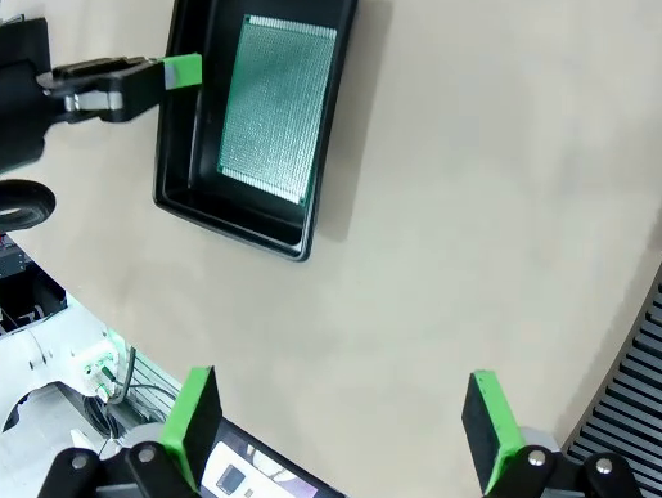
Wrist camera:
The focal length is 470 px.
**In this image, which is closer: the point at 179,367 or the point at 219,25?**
The point at 219,25.

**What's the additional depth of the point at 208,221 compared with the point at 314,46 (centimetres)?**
Around 5.8 cm.

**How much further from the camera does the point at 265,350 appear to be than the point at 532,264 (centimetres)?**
Around 13.6 cm.

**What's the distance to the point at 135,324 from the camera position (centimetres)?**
Around 49.3 cm.

